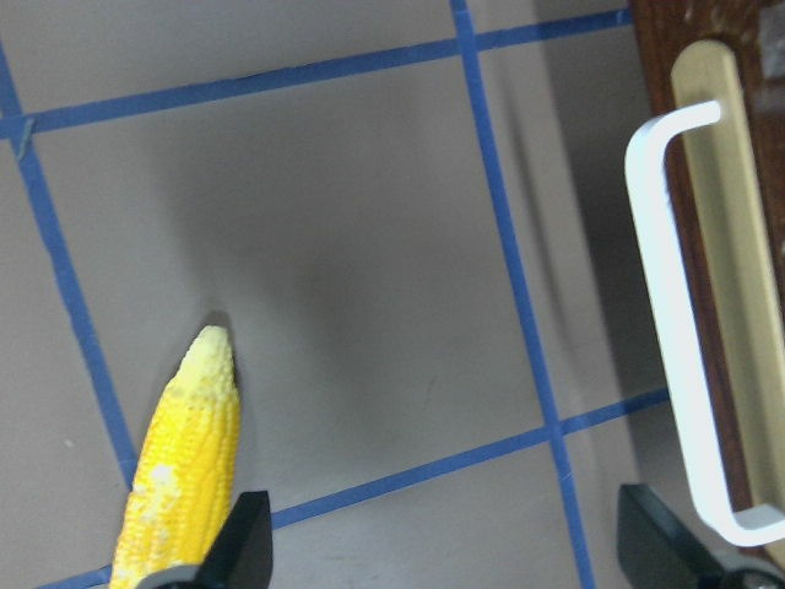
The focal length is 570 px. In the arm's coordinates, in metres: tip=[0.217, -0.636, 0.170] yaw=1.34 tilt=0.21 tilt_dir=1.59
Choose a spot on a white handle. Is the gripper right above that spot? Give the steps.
White handle: at (753, 527)
Where the gripper would land: (360, 379)
Offset right in the picture ~ 0.130 m
Offset up in the picture ~ -0.035 m
Picture right, in the arm's axes = (cos(yaw), sin(yaw)) = (cos(1.34), sin(1.34)) = (0.229, 0.973)
Picture up, in the arm's axes = (-sin(yaw), cos(yaw)) = (-0.973, 0.229)
Move = offset right * picture right + offset up * picture up = 0.130 * (0.229, 0.973) + (-0.035) * (-0.973, 0.229) = (0.064, 0.118) m
New position = tip + move = (0.217, -0.636) + (0.064, 0.118) = (0.281, -0.518) m
Length of the move = sqrt(0.064**2 + 0.118**2) = 0.134 m
Lined up (within 0.02 m)? 0.134 >= 0.02, so no
